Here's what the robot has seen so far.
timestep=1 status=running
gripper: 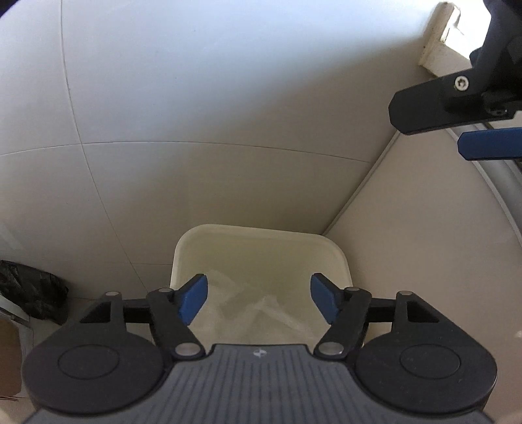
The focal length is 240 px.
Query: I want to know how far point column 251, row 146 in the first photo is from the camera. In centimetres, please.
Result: 37.1
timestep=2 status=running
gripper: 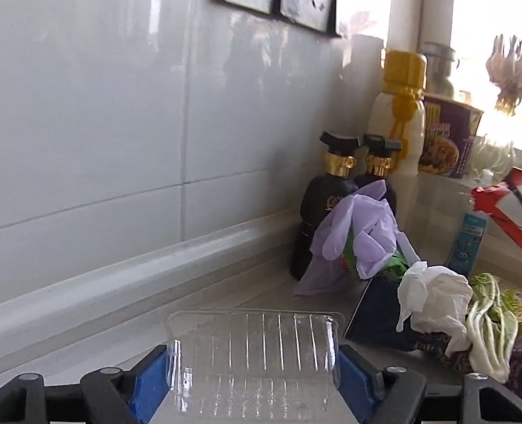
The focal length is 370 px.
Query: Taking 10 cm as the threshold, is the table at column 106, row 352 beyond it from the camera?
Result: yes
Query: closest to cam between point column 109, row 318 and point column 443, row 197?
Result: point column 109, row 318
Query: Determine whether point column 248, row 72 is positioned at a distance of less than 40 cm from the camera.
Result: yes
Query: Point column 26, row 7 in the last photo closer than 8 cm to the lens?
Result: no
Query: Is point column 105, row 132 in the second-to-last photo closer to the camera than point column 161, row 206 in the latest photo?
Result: no
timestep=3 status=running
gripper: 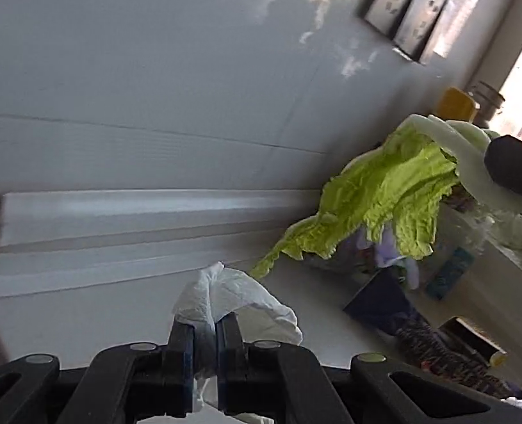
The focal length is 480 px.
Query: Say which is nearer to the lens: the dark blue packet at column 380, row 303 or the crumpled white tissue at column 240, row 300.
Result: crumpled white tissue
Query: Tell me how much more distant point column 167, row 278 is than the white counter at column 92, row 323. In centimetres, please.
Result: 7.7
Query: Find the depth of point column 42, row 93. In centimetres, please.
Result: 22.5
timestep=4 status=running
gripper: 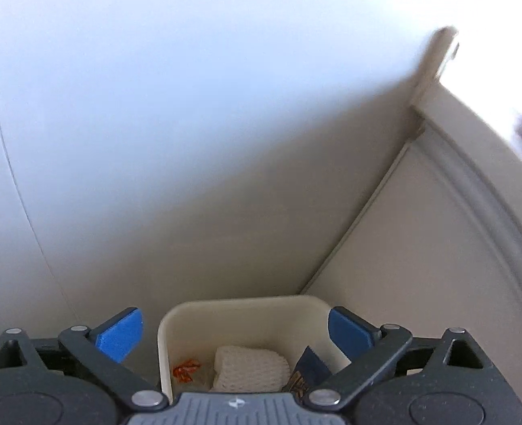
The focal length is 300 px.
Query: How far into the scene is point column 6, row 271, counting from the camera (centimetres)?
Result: 21.3
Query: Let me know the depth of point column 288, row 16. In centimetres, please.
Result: 15.4
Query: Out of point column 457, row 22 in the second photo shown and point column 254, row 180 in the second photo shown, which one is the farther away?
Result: point column 457, row 22 in the second photo shown
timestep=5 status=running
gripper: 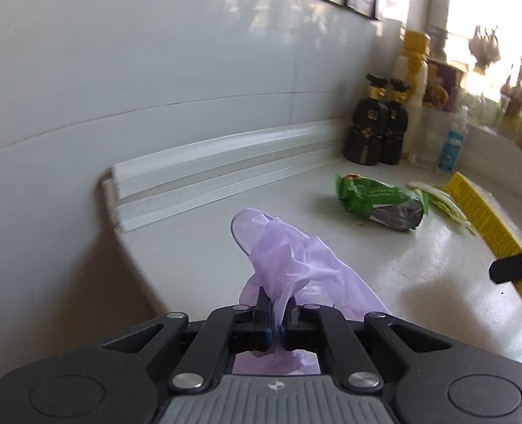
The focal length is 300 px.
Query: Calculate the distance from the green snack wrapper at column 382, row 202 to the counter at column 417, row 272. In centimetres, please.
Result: 8.1
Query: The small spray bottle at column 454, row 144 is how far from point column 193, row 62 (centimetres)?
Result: 44.6
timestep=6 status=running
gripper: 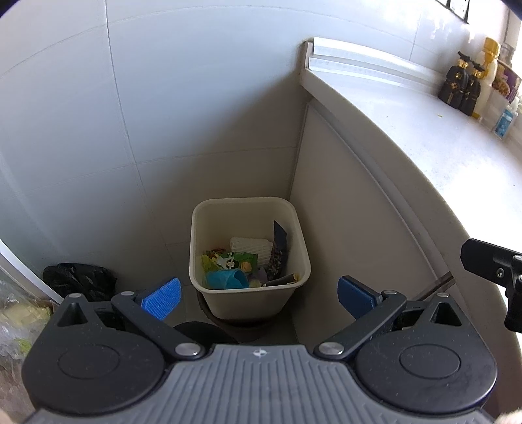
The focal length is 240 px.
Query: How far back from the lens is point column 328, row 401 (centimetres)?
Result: 4.1
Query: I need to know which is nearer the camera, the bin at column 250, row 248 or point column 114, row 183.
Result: point column 114, row 183
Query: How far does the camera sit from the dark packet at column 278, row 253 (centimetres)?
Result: 47.9
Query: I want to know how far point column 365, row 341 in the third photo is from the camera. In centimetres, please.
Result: 42.9
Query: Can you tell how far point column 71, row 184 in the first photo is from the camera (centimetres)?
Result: 35.3
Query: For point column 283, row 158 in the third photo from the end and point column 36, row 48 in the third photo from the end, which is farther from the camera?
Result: point column 283, row 158 in the third photo from the end
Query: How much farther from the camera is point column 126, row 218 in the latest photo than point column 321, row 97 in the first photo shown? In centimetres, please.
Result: 10.6
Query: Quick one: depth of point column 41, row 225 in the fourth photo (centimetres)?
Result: 19.9
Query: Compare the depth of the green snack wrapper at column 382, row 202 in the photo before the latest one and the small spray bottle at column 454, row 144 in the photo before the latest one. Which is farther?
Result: small spray bottle
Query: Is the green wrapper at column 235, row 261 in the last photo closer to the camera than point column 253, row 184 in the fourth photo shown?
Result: no
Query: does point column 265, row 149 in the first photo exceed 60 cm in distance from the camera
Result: no
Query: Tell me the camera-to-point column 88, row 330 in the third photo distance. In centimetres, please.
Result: 27.5
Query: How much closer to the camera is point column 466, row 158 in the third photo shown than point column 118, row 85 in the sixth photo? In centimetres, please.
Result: 6.3
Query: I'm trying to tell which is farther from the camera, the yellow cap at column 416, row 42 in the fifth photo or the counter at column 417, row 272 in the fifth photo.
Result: yellow cap
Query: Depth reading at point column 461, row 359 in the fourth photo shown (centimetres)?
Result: 7.0
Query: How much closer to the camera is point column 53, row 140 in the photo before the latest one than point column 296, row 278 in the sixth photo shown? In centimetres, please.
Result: 22.0
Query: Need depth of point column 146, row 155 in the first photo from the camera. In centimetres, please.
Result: 35.1
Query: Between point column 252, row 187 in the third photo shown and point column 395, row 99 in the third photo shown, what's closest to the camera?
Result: point column 252, row 187 in the third photo shown
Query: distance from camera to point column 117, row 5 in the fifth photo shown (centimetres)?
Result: 17.3
